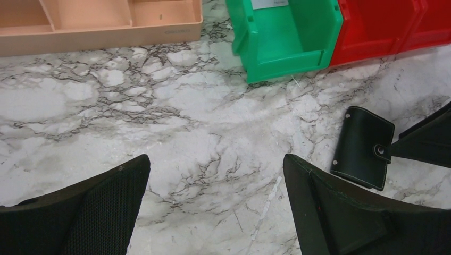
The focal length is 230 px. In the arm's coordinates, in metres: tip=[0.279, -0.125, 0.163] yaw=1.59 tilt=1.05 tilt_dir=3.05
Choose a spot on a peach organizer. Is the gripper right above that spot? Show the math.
Peach organizer: at (148, 17)
Spot straight below the gripper: (198, 163)
Gap right in the picture ~ -0.070 m
Gap up in the picture ~ 0.193 m
Picture right, in the arm's axes = (cos(yaw), sin(yaw)) = (cos(1.59), sin(1.59)) = (-0.019, 1.000)
Picture up, in the arm's axes = (-sin(yaw), cos(yaw)) = (-1.000, -0.019)
Move = gap right * picture right + gap up * picture up = -0.070 * (-0.019, 1.000) + 0.193 * (-1.000, -0.019) = (-0.192, -0.074) m
Target = tip + move = (0.279, -0.125) + (-0.192, -0.074) = (0.087, -0.199) m
Distance to move = sqrt((-0.192)**2 + (-0.074)**2) = 0.206 m
Lined up (within 0.02 m)? 0.206 >= 0.02, so no
